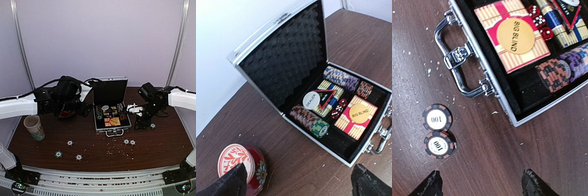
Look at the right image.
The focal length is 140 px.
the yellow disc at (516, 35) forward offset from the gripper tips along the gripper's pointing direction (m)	0.111
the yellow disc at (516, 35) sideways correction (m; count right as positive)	0.041
